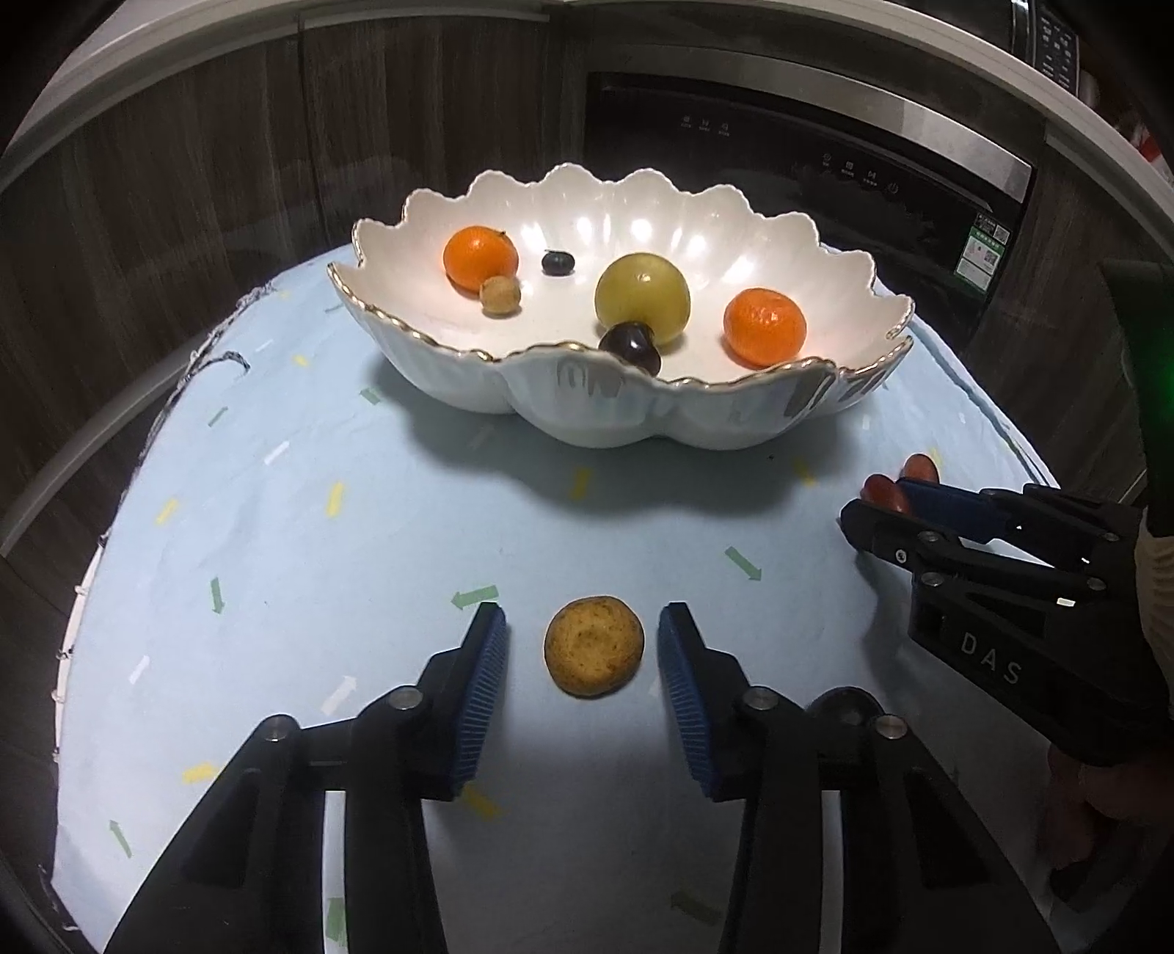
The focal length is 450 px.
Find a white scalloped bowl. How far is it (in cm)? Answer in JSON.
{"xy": [536, 362], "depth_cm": 10.7}
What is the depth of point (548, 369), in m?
0.108
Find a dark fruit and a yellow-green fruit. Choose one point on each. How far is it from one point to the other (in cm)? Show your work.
Dark fruit: at (629, 339), depth ≈ 18.3 cm
Yellow-green fruit: at (642, 286), depth ≈ 18.9 cm
Offset in the image plane ≈ 3.0 cm
Depth offset = 18.9 - 18.3 = 0.6 cm
Distance = √(offset in the image plane² + depth offset²) = √(3.0² + 0.6²) = 3.1 cm
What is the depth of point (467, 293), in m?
0.239
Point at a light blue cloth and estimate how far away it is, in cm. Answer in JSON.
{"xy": [572, 849], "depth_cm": 9.1}
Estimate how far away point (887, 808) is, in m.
0.045
